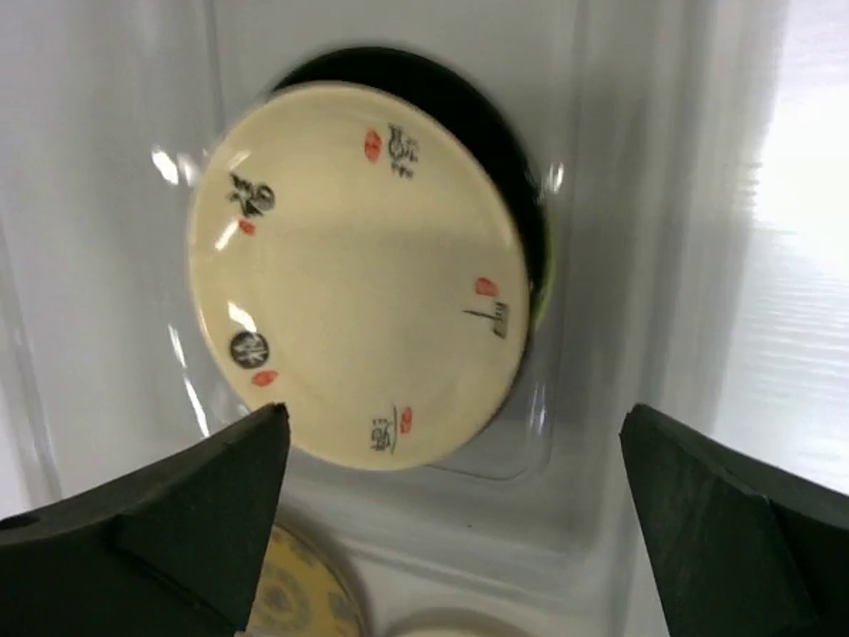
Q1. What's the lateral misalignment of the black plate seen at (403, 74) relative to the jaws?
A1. Probably 1.9cm to the left.

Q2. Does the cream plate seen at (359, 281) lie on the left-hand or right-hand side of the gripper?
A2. Confirmed: left.

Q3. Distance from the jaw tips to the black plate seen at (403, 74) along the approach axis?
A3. 12.6cm.

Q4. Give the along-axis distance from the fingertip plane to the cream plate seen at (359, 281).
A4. Roughly 8.2cm.

